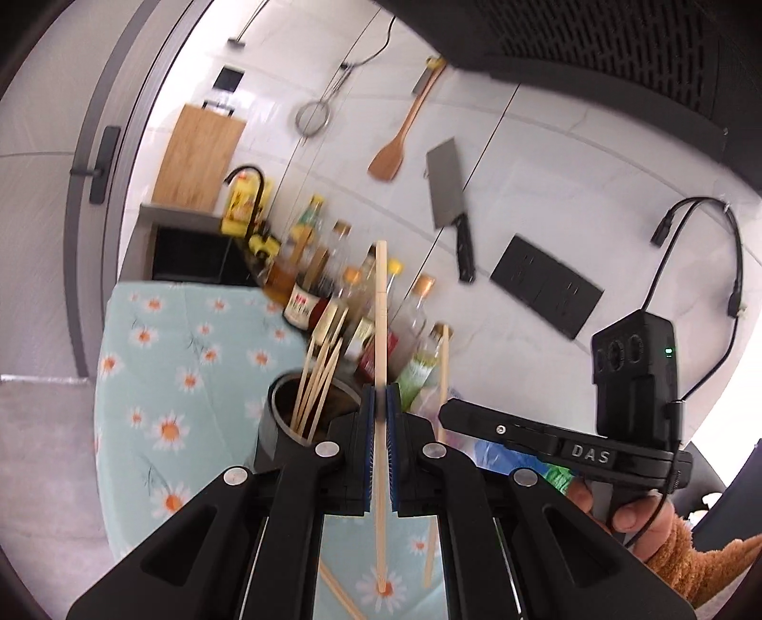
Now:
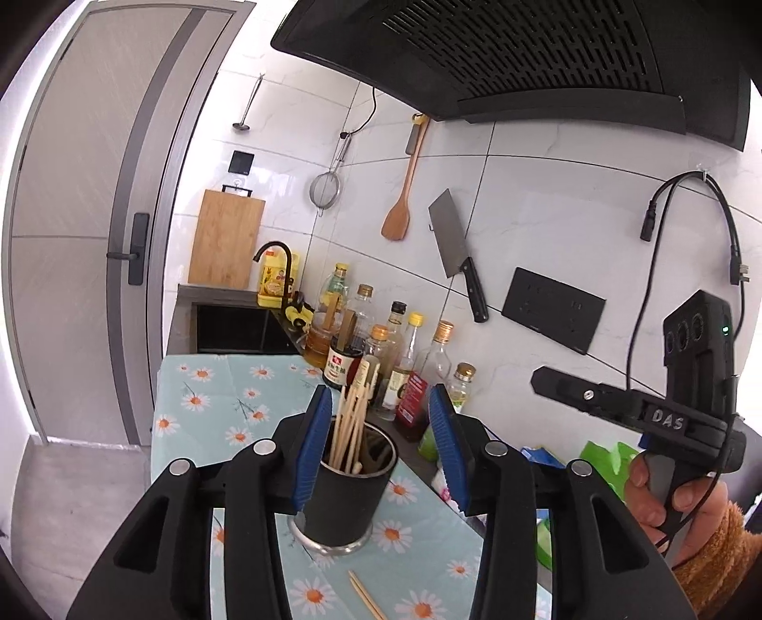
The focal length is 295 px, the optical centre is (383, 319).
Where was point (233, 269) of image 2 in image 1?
[200, 190]
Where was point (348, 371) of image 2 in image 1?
[311, 313]
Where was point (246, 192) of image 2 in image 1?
[228, 111]
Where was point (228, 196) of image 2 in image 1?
[208, 113]
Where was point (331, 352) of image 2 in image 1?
[296, 290]
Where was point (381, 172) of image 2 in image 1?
[379, 108]
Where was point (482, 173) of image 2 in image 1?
[493, 130]
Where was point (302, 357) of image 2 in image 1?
[262, 291]
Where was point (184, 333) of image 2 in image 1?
[140, 255]
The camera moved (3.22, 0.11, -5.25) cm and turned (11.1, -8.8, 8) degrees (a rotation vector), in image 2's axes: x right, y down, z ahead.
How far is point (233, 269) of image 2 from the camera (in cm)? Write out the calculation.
In image 1: (200, 190)
Lens distortion: too large to triangulate
Estimated depth ≈ 103.3 cm
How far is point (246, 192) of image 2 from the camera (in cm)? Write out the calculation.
In image 1: (228, 111)
Lens distortion: too large to triangulate
Estimated depth ≈ 96.7 cm
